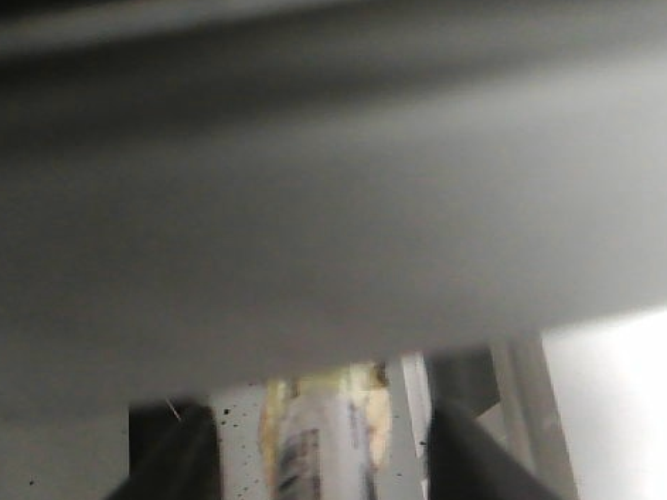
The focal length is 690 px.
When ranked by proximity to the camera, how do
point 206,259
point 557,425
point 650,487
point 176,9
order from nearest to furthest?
1. point 176,9
2. point 206,259
3. point 650,487
4. point 557,425

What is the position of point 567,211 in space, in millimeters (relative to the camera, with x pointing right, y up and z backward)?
(23, 4, -68)

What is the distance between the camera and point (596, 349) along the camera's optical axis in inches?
9.59

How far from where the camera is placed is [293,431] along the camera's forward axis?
0.315 feet

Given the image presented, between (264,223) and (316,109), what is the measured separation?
0.059 ft

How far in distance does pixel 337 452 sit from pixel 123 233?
0.045 m

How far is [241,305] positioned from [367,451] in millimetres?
28

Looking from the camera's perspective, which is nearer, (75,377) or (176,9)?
(176,9)

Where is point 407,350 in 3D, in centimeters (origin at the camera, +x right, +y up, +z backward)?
(1.2, -1.6, -10.8)

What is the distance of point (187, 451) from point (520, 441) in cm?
18.5

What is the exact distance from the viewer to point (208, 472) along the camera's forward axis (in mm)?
96

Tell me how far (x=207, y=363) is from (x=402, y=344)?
0.030m

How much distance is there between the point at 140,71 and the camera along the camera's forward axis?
55mm

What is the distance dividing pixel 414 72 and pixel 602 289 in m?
0.052

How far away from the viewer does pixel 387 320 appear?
9.8 centimetres

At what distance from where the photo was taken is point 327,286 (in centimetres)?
8.7

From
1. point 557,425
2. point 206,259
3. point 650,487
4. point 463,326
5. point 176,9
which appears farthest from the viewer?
point 557,425

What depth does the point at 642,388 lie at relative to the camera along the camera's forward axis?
0.750ft

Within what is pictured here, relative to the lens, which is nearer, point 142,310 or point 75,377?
point 142,310

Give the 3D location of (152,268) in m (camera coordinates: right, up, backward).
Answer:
(-0.020, -0.002, -0.077)

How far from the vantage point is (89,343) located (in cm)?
9.8

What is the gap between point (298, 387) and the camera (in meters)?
0.104

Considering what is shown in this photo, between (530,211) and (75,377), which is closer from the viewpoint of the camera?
(530,211)
